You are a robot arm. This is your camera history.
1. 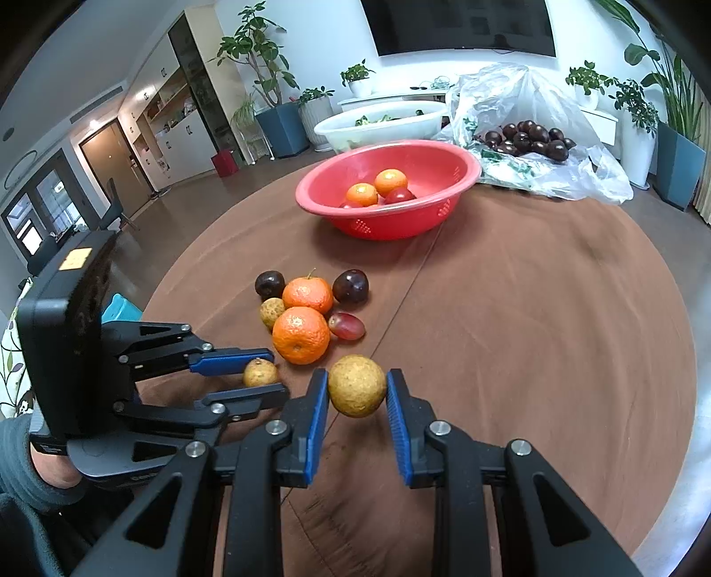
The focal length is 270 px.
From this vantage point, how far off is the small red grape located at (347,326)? approximately 183mm
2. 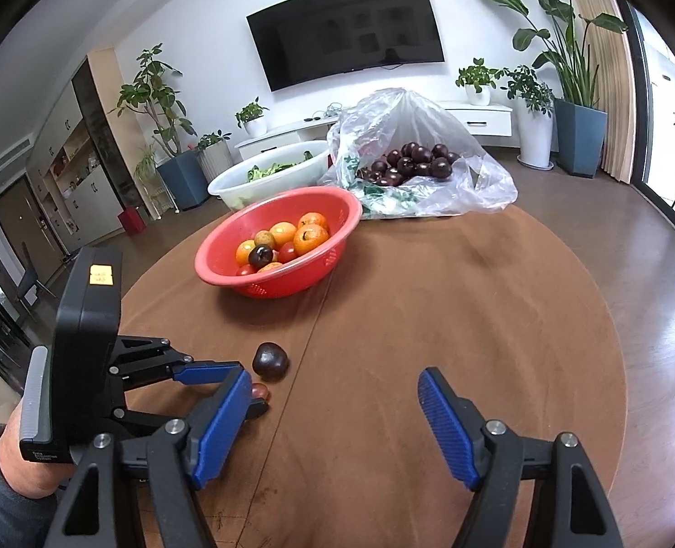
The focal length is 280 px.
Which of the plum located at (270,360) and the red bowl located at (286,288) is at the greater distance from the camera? the red bowl
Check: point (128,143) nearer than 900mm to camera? no
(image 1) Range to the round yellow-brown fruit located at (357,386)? approximately 108mm
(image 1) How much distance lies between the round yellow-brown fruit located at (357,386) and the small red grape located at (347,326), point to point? approximately 78mm
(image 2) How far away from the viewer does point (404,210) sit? approximately 310mm
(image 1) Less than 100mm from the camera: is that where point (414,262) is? no
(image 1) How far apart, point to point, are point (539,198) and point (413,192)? approximately 162mm
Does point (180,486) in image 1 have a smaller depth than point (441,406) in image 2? yes
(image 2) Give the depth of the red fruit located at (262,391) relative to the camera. approximately 193mm
